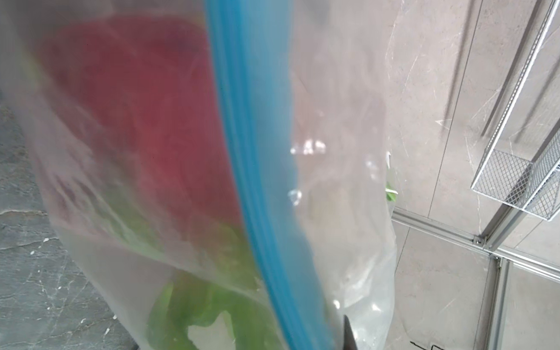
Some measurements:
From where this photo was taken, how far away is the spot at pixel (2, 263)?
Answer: Around 9 inches.
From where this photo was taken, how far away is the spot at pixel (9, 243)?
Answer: Around 9 inches.
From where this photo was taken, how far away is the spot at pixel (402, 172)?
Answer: Around 30 inches.
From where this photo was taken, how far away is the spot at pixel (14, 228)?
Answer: Around 9 inches.
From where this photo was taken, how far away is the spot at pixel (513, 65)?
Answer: Around 15 inches.
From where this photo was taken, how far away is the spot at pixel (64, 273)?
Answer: Around 10 inches.
